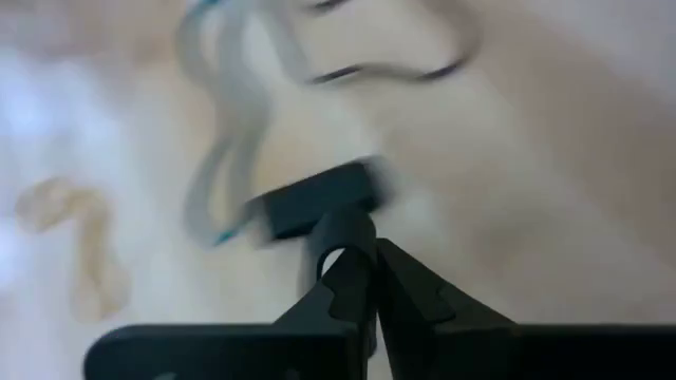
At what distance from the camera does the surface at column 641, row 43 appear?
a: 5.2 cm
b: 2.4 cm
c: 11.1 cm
c
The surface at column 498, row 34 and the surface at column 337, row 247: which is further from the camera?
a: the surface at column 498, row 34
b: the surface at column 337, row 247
a
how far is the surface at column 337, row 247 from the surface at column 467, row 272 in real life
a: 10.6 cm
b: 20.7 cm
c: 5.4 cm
c
